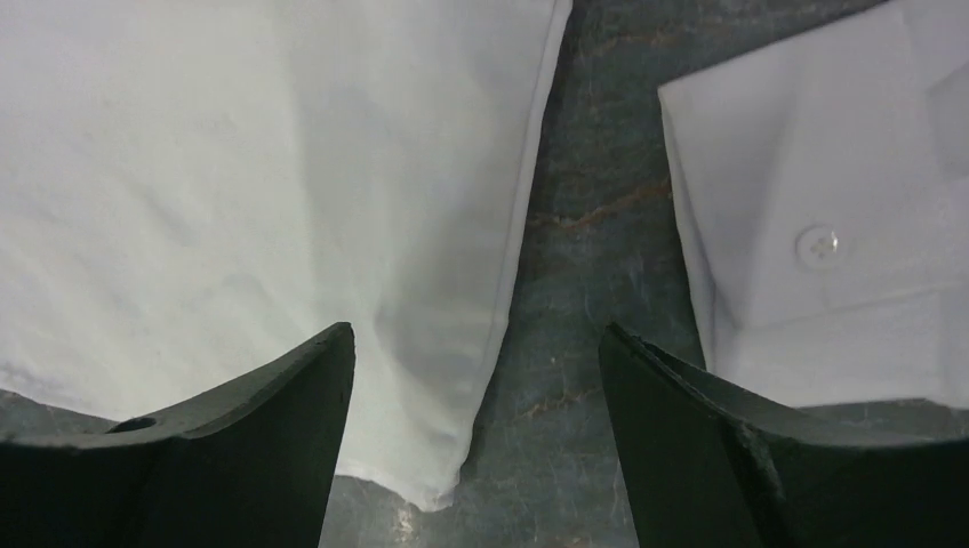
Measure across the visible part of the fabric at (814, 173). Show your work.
True size ~ 10.2 cm
Opposite edges: (814, 31), (814, 404)
Apparent size = 404 - 31 = 373 px
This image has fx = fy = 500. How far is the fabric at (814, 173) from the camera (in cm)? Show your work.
Distance = focal length * true size / apparent size = 500 * 10.2 / 373 = 13.7 cm
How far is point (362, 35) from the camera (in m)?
0.145
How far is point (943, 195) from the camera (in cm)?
12.4
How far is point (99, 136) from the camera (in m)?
0.173
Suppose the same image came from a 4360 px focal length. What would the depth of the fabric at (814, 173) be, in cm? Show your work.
Distance = focal length * true size / apparent size = 4360 * 10.2 / 373 = 119.2 cm
